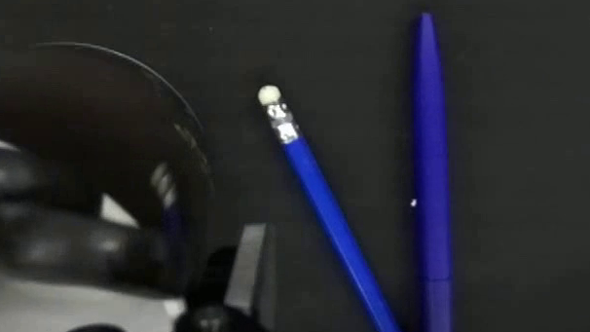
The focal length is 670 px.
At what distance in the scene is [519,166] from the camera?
0.742 feet

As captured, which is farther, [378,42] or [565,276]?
[565,276]

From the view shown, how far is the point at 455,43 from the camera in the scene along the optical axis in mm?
211

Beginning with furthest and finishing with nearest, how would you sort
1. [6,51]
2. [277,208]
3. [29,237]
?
[277,208]
[6,51]
[29,237]

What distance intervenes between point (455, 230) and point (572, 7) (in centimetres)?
8.3

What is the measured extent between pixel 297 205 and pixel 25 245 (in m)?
0.14

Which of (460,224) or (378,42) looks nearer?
(378,42)

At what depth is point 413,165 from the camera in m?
0.22

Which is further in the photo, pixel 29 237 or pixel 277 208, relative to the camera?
pixel 277 208

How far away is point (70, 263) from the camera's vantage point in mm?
85

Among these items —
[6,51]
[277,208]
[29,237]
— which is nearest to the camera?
[29,237]

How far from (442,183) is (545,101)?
4.5cm

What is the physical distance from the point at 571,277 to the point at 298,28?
0.14 m

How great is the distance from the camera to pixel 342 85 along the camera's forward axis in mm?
213

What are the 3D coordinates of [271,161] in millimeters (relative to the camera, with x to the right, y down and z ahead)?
(-8, -2, 220)

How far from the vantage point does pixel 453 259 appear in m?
0.24

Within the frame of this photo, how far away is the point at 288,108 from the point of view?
0.21 m

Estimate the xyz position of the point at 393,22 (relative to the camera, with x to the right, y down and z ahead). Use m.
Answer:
(0.031, -0.045, 0.208)

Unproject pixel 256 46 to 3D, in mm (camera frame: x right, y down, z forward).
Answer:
(-12, -37, 208)

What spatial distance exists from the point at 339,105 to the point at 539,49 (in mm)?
68

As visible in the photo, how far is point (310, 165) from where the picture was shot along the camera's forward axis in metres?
0.21

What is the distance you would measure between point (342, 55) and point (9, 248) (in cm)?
14.2

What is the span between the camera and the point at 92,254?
0.09m
